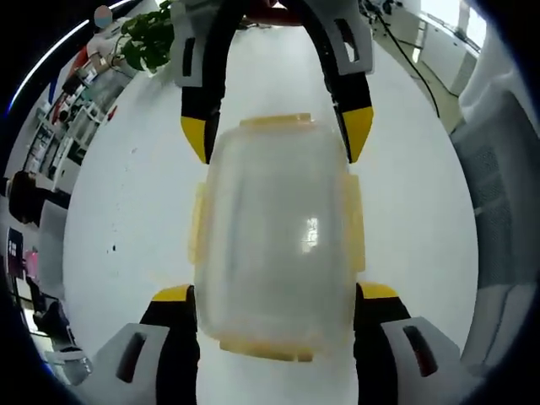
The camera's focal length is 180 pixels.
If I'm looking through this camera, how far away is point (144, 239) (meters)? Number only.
0.217

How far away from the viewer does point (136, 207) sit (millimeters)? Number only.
241

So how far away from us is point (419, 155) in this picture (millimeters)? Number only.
177

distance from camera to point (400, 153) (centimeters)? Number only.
18.4

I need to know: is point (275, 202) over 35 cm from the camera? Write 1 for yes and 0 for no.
0

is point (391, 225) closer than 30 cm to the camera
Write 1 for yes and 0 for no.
1

